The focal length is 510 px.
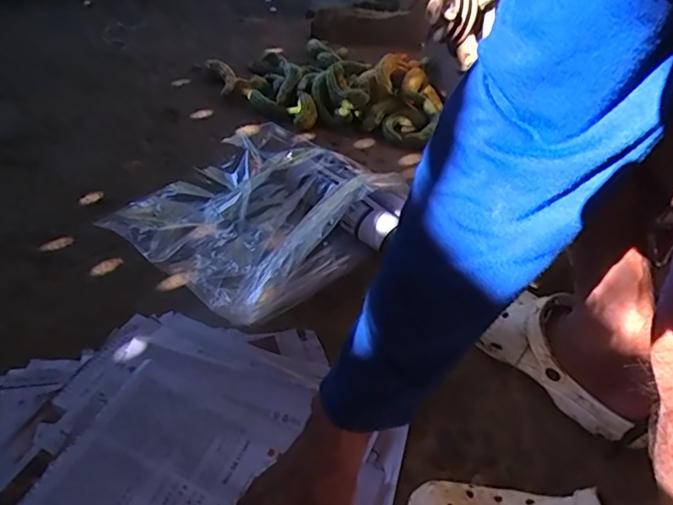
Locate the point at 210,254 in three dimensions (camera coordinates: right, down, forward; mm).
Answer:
(-164, 3, 658)

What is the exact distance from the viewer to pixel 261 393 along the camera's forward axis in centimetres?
52.0

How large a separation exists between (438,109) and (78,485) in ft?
2.823

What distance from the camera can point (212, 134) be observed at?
895 millimetres

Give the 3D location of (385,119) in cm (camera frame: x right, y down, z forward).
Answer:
(9.2, -25.3, 97.9)

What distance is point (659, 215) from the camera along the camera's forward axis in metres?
0.540

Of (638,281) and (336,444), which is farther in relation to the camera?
(638,281)

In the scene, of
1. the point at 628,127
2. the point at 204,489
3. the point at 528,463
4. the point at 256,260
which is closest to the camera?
the point at 628,127

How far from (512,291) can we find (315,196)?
433 millimetres

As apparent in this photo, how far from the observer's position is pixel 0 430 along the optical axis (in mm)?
460

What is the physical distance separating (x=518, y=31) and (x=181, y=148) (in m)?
0.662

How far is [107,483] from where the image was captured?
43.2cm

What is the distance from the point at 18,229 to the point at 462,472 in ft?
2.028

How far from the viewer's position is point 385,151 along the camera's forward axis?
0.930 metres

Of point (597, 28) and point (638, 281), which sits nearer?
point (597, 28)

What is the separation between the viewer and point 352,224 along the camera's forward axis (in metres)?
0.739

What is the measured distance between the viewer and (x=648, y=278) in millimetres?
481

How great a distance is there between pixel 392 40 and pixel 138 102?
718 mm

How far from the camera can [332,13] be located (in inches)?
54.38

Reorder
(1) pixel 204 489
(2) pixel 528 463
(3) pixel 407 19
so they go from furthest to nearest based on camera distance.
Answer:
(3) pixel 407 19, (2) pixel 528 463, (1) pixel 204 489

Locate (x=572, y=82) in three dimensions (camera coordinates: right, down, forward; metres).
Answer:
(0.122, -0.088, 0.271)

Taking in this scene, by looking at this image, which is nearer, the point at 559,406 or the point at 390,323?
the point at 390,323

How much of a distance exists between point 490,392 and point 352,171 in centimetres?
36.0
